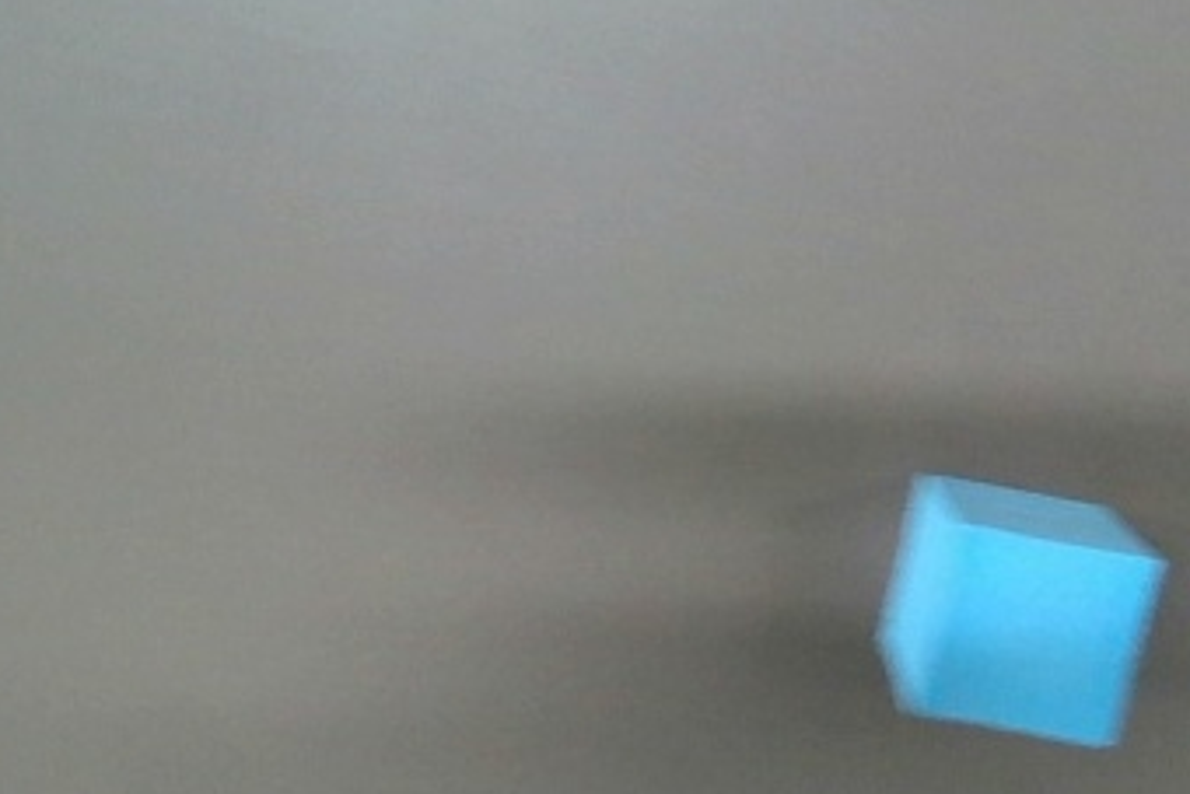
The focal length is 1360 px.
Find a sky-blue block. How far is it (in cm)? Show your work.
Position in the image: (1020, 603)
Edge pixels: (997, 726), (1043, 496)
Apparent size = √((1043 − 997)² + (726 − 496)²) = 235 px
Physical size ≈ 7.4 cm
Distance from the camera = focal length × physical size ÷ apparent size = 1360 × 7.4 ÷ 235 = 42.8 cm
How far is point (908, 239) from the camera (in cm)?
43.5
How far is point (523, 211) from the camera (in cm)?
43.2
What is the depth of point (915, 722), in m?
0.471
